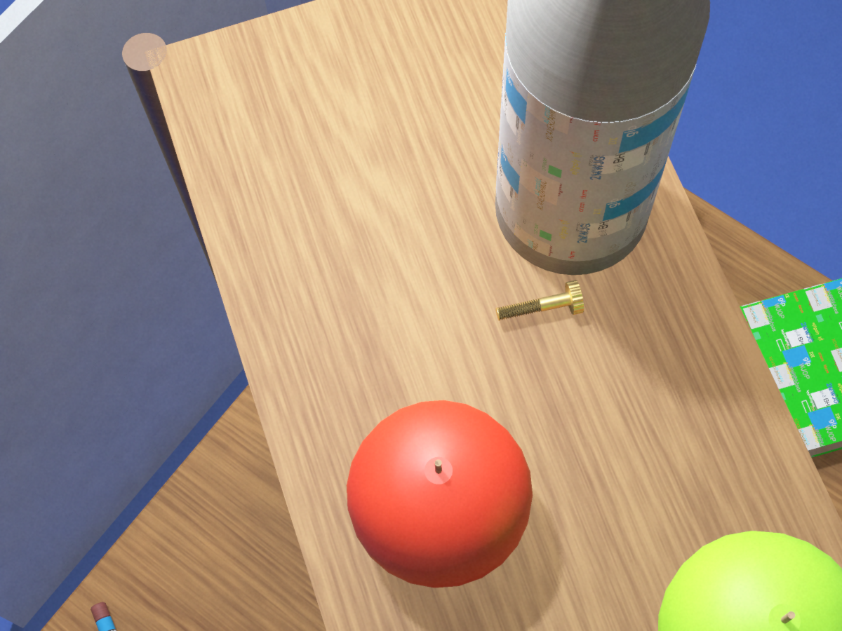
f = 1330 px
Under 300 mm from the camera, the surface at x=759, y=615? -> no
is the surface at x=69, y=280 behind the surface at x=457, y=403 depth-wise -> yes
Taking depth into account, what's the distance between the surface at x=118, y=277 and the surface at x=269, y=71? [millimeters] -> approximately 1050 mm
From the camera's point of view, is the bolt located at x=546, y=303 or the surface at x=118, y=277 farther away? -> the surface at x=118, y=277
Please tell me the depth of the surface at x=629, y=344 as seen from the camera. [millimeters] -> approximately 568 mm
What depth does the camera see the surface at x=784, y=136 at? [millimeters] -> approximately 2323 mm
